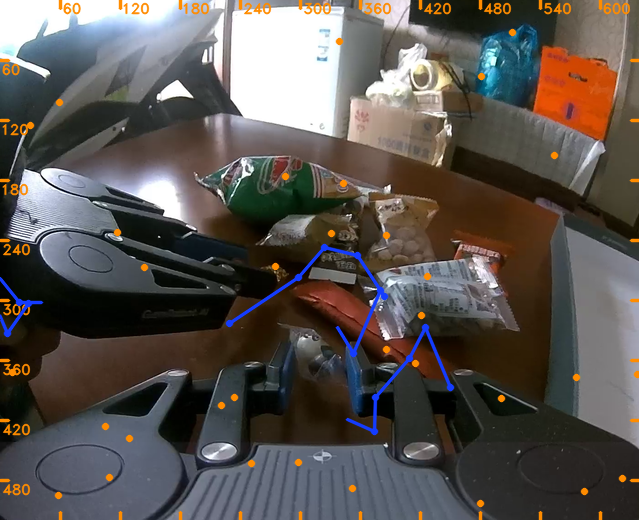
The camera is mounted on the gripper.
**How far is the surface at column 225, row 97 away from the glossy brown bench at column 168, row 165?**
37.2 inches.

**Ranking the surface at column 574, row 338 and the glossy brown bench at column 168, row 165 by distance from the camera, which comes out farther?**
The glossy brown bench at column 168, row 165.

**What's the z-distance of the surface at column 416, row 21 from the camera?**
67.6 inches.

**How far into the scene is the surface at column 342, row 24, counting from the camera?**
58.4 inches.

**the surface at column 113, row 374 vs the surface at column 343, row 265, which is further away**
The surface at column 343, row 265.

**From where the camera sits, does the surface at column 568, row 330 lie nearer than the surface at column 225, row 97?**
Yes.

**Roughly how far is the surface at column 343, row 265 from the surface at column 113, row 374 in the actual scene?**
7.1 inches.

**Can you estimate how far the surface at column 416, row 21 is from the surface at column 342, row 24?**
23.9 inches.

